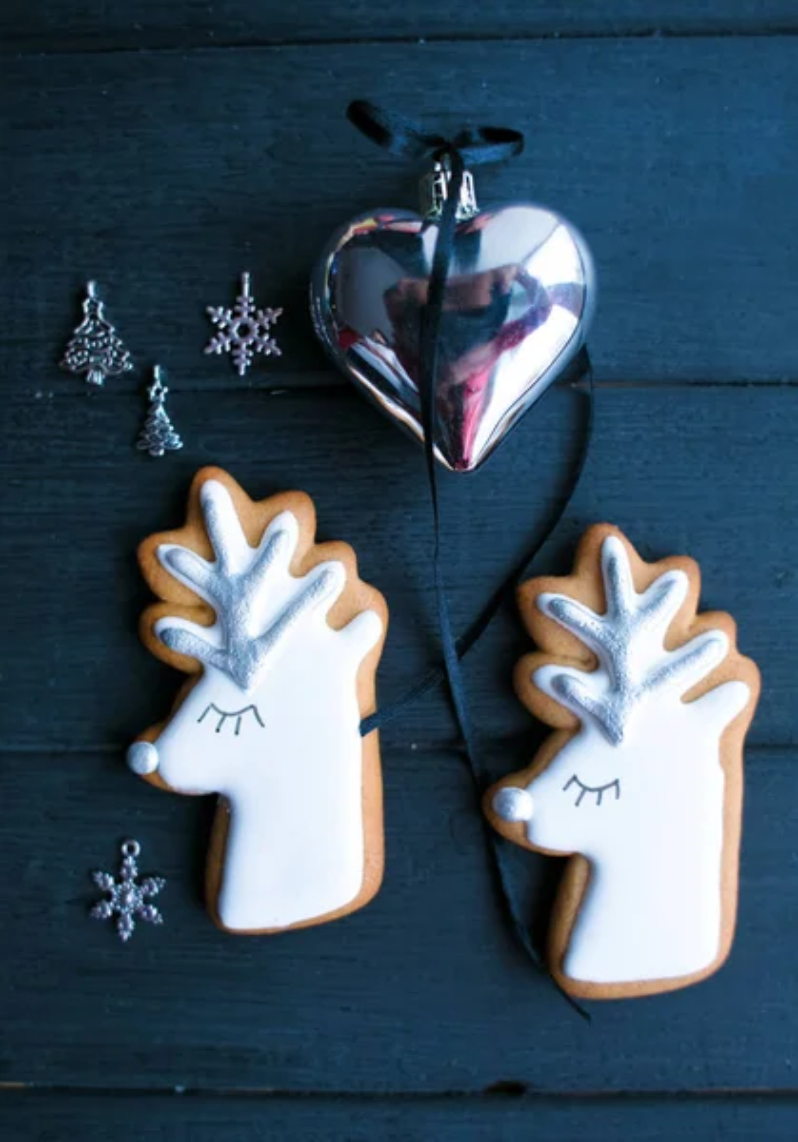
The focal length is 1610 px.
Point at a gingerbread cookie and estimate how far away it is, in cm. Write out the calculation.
Position in the image: (631, 767)
Edge pixels: (612, 528), (642, 992)
Apparent size = sqrt((642 - 612)^2 + (992 - 528)^2) = 465 px
True size: about 9.6 cm
Distance from the camera = focal length * true size / apparent size = 1610 * 9.6 / 465 = 33.2 cm
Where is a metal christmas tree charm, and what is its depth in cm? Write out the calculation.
Position in the image: (96, 345)
Edge pixels: (90, 282), (99, 385)
Apparent size = sqrt((99 - 90)^2 + (385 - 282)^2) = 103 px
True size: about 2.2 cm
Distance from the camera = focal length * true size / apparent size = 1610 * 2.2 / 103 = 34.4 cm
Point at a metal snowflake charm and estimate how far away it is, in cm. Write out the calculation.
Position in the image: (128, 893)
Edge pixels: (124, 941), (130, 842)
Apparent size = sqrt((130 - 124)^2 + (941 - 842)^2) = 99 px
True size: about 2.1 cm
Distance from the camera = focal length * true size / apparent size = 1610 * 2.1 / 99 = 34.2 cm
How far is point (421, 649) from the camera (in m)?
0.345
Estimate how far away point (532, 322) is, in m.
0.313
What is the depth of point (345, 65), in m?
0.348
